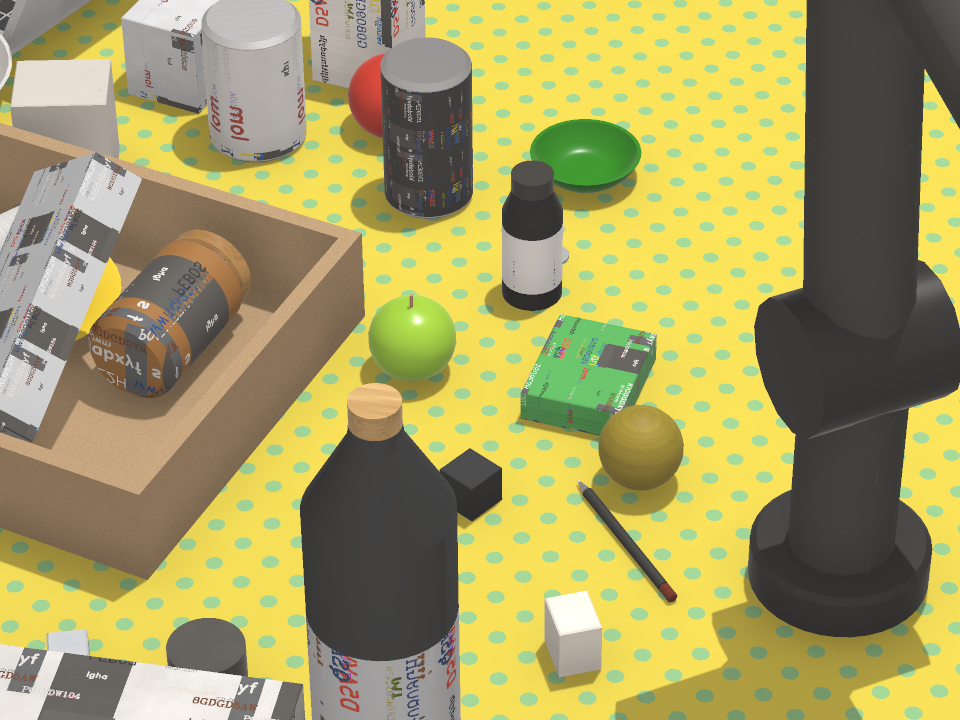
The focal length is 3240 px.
1. Looking at this picture, how long is the jar? (Unit: meters) Tell me briefly.
The maximum extent of the jar is roughly 0.13 metres.
2. check: width of the jar < 0.1 metres? (Y/N)
Y.
3. What's the distance between the jar at pixel x=169, y=313 and the pen at pixel x=628, y=543? (Unit: meters) Answer in a sentence.
The 3D distance between the jar at pixel x=169, y=313 and the pen at pixel x=628, y=543 comes to 0.36 metres.
